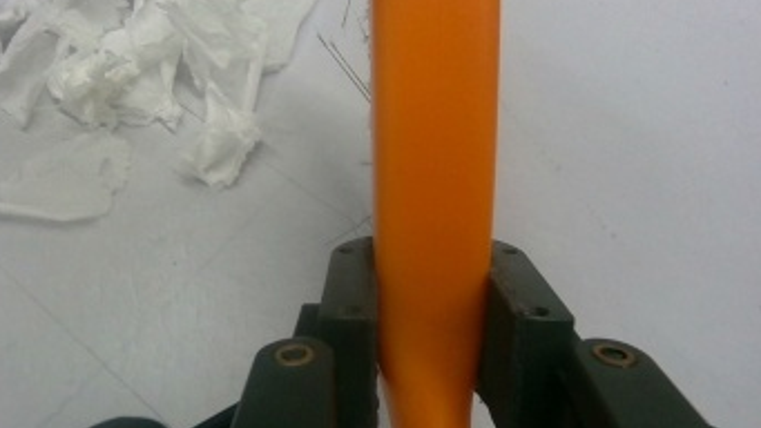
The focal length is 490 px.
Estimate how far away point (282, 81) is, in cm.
21.3
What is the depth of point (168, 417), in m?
0.151
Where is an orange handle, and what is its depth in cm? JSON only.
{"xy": [436, 21], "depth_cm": 7.9}
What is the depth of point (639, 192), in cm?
19.3
